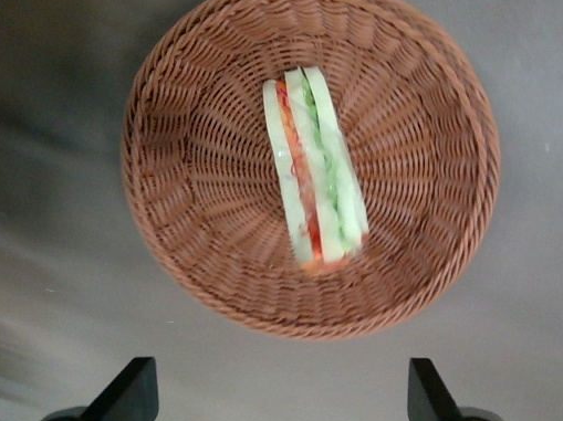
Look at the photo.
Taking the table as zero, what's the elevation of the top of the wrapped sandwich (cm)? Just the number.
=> 12.8
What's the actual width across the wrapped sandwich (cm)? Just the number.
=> 5.0
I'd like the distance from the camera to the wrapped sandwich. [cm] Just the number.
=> 27.7
